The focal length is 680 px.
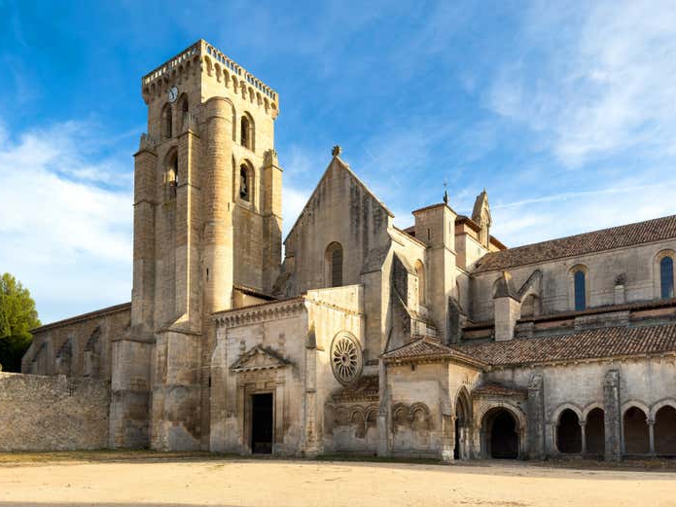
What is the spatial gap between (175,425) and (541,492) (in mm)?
24670

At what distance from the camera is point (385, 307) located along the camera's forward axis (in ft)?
115

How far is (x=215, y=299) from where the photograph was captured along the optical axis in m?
38.3

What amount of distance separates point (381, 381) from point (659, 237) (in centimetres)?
1774

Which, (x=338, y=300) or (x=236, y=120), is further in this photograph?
(x=236, y=120)

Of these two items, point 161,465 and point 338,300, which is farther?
point 338,300

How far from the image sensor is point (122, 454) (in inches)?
1265

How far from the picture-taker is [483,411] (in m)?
30.3

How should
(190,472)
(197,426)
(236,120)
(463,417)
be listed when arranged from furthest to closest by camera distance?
1. (236,120)
2. (197,426)
3. (463,417)
4. (190,472)

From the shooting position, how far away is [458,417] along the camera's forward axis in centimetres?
3009

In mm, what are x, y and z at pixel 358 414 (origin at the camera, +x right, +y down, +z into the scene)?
(957, 7541, 31951)

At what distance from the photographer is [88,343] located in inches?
1842

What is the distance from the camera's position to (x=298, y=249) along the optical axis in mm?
40676

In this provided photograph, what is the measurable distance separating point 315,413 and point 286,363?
2.81 metres

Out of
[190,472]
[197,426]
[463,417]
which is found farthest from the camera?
[197,426]

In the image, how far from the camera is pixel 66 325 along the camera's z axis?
50373mm

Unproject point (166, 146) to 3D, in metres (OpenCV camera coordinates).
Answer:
(-11.17, -6.98, 44.07)

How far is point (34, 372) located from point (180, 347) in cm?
2146

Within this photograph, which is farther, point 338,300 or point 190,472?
point 338,300

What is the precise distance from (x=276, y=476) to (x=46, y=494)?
7.15 meters

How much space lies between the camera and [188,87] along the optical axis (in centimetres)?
4389

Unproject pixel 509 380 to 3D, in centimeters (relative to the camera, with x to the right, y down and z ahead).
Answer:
(802, 598, 3205)

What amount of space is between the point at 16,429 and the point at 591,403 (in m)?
27.7
